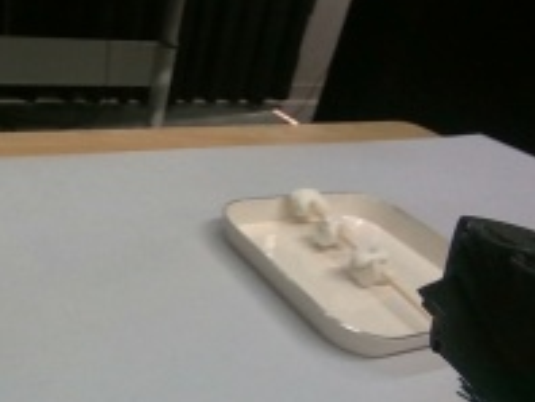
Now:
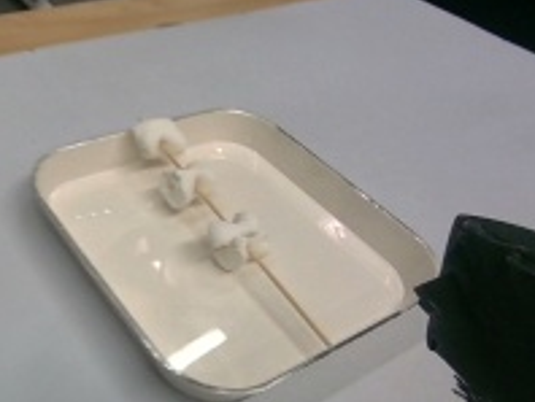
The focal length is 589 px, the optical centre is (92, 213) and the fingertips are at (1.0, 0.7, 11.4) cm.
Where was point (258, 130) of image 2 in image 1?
[380, 210]
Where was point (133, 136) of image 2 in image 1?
[289, 199]
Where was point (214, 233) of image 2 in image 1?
[355, 258]
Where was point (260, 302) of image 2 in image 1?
[387, 306]
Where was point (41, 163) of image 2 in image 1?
[229, 206]
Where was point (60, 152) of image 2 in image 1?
[241, 202]
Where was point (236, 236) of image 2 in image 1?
[372, 259]
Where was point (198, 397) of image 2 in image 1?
[350, 349]
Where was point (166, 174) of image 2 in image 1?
[316, 222]
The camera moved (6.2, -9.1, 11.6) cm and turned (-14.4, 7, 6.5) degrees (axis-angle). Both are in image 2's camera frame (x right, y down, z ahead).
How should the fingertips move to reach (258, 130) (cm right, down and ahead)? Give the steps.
Same point in image 1: (380, 210)
Lens distortion: small
Corrected for the turn = (380, 210) rotated by (14.4, -7, -6.5) degrees = (294, 34)
Disparity in y = 34 - 130 = -96 px
Pixels from centre = 34 - 213 = -179 px
Depth = (focal length * move down - pixels from centre * move ahead) / disparity = (589 * (-9.1) - (-179) * 11.6) / (-96) = (-5359.9 - (-2076.4)) / (-96) = -3283.5 / (-96) = 34.2 cm
Right of the camera = (x - centre x) * depth / focal length = (258 - 92) * 34.2 / 589 = 9.6 cm
Down from the camera = (y - centre y) * depth / focal length = (130 - 213) * 34.2 / 589 = -4.8 cm
Offset = (right, down, depth) - fingertips = (9.6, -4.8, 34.2) - (1.0, 0.7, 11.4) = (8.6, -5.5, 22.8) cm
Is that point where the fingertips would close? no
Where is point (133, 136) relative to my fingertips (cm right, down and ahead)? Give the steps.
Same point in image 1: (289, 199)
Lens distortion: small
Corrected for the turn = (289, 199) rotated by (14.4, -7, -6.5) degrees = (207, 31)
Disparity in y = 31 - 136 = -105 px
Pixels from centre = 31 - 213 = -182 px
Depth = (focal length * move down - pixels from centre * move ahead) / disparity = (589 * (-9.1) - (-182) * 11.6) / (-105) = (-5359.9 - (-2111.2)) / (-105) = -3248.7 / (-105) = 30.9 cm
Right of the camera = (x - centre x) * depth / focal length = (133 - 92) * 30.9 / 589 = 2.2 cm
Down from the camera = (y - centre y) * depth / focal length = (136 - 213) * 30.9 / 589 = -4.0 cm
Offset = (right, down, depth) - fingertips = (2.2, -4.0, 30.9) - (1.0, 0.7, 11.4) = (1.2, -4.7, 19.5) cm
Is that point where the fingertips would close? no
